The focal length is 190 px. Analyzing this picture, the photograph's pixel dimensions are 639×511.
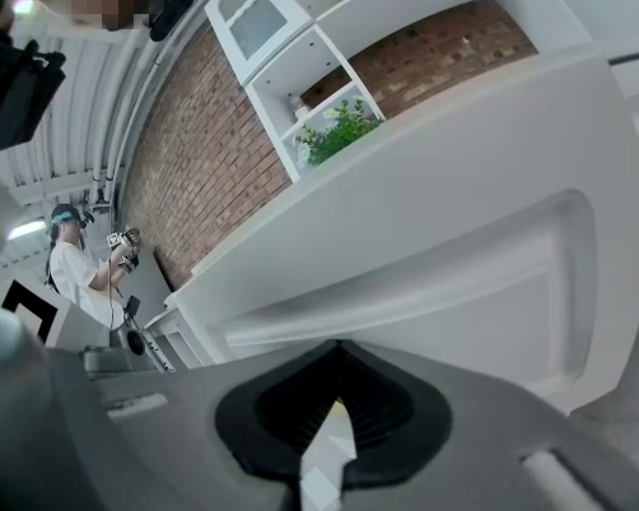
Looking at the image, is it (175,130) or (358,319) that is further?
(175,130)

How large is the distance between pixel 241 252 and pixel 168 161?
1.797 m

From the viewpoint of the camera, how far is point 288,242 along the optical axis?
0.099 meters

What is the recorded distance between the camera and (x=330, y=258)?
0.301 ft

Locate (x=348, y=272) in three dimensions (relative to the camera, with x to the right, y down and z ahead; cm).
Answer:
(1.4, 0.8, 9.1)

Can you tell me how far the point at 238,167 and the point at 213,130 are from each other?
332 mm

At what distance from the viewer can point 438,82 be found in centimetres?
46.6

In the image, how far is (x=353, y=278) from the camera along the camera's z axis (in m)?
0.093

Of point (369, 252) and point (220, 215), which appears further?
point (220, 215)

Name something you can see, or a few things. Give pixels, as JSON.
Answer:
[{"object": "person", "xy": [68, 268]}, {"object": "white wall shelf", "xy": [340, 31]}]

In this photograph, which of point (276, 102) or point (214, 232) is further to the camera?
point (214, 232)

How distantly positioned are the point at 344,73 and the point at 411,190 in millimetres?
877

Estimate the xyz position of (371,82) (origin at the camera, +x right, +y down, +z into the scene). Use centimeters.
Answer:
(18.7, -67.5, 56.4)

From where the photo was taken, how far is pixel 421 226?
0.068m

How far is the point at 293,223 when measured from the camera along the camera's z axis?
0.311 ft

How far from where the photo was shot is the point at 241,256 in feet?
0.377

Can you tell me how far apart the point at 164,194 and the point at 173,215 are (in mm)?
221

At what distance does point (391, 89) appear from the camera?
0.548 m
